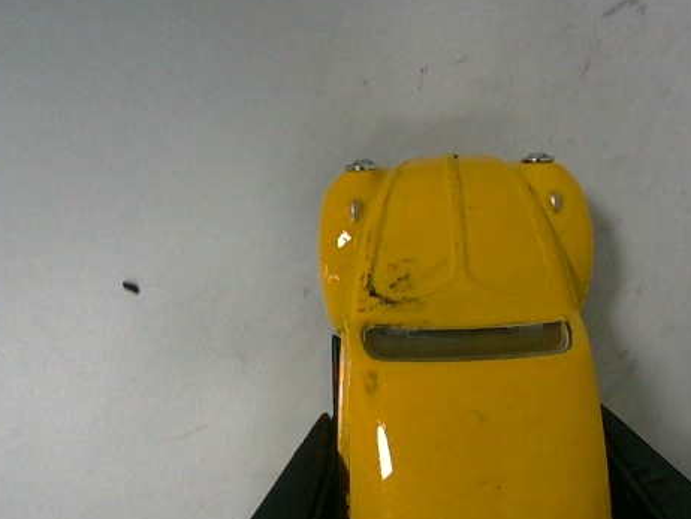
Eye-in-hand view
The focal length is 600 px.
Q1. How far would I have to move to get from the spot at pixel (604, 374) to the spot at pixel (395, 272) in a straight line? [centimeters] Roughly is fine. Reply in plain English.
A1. From the spot at pixel (604, 374) to the spot at pixel (395, 272) it is 5 centimeters.

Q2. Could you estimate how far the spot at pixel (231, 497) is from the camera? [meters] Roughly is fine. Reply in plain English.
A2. The z-distance from the camera to the spot at pixel (231, 497) is 0.11 meters.

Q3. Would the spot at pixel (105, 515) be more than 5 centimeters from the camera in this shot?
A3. Yes

